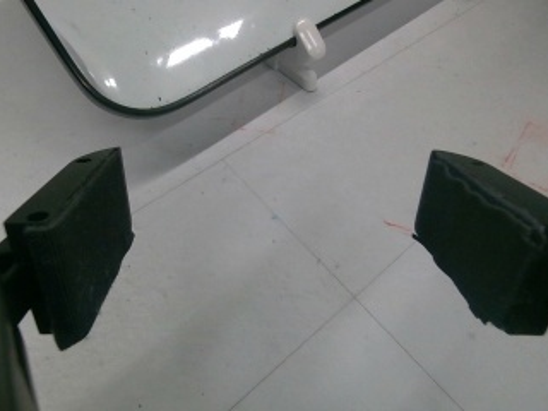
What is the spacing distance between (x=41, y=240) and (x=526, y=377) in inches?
6.70

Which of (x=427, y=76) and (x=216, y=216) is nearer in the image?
(x=216, y=216)

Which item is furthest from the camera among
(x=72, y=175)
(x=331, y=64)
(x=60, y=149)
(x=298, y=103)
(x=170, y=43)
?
(x=331, y=64)

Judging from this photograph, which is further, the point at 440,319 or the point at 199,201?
the point at 199,201

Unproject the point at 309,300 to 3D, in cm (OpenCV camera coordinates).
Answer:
(1.4, 3.9, 15.4)

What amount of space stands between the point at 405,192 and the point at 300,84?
3.48 inches

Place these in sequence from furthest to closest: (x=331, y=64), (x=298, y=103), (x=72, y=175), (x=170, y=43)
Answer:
(x=331, y=64) → (x=298, y=103) → (x=170, y=43) → (x=72, y=175)

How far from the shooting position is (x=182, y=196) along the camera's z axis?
17.6 centimetres

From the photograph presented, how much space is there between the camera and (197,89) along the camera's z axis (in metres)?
0.172

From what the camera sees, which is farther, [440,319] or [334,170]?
[334,170]

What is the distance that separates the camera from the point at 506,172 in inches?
7.84

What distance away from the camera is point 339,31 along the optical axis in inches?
10.00

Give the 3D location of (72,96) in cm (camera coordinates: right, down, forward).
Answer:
(-11.8, -6.4, 20.8)

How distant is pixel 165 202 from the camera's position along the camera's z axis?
173 millimetres

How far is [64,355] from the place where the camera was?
0.440ft

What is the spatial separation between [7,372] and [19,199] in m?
0.154

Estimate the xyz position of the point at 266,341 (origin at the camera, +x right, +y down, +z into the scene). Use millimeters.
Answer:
(-3, 53, 144)

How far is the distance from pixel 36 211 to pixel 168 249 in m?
0.094

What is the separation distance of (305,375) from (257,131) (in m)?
0.124

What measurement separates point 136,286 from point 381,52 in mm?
207

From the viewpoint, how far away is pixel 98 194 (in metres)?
0.080

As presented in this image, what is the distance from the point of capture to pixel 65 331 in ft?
0.232

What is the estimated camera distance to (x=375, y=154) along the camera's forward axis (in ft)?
0.654
